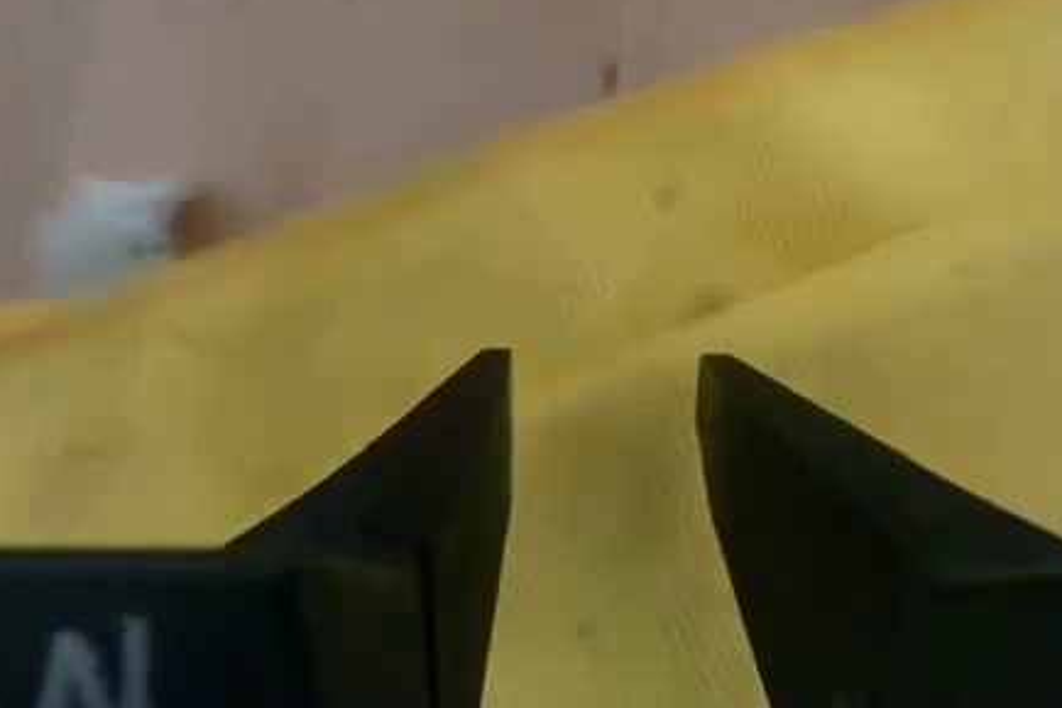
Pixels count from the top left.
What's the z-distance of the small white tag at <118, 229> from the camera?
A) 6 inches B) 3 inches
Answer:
A
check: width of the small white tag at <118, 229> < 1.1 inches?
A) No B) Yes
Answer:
B
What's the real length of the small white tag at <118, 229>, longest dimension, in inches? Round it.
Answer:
1 inch
